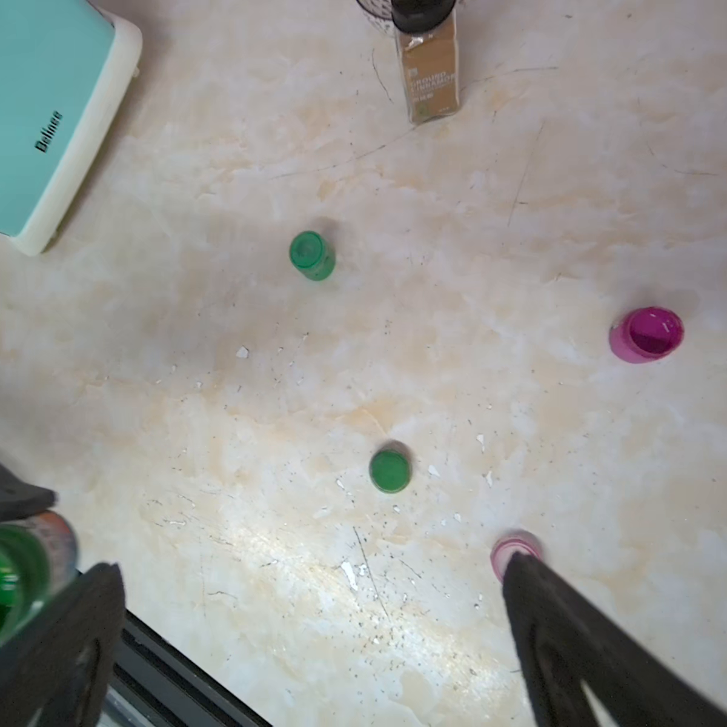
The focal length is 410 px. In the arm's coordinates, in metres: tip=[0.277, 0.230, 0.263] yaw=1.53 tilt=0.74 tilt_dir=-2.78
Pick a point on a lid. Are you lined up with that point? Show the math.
Lid: pixel (388, 463)
Going straight down, the gripper lands at: (418, 484)
Gap right in the image ≈ -0.021 m
Gap up in the image ≈ 0.015 m
Image right, in the arm's axes = (cos(yaw), sin(yaw)) = (cos(1.53), sin(1.53)) = (0.041, 0.999)
Image up, in the arm's axes = (-sin(yaw), cos(yaw)) = (-0.999, 0.041)
Move = gap right × image right + gap up × image up = -0.021 × (0.041, 0.999) + 0.015 × (-0.999, 0.041) = (-0.016, -0.020) m
Target = tip + move = (0.277, 0.230) + (-0.016, -0.020) = (0.261, 0.210) m
Length of the move = √((-0.016)² + (-0.020)²) = 0.026 m
Lined up (within 0.02 m)? 0.026 ≥ 0.02, so no
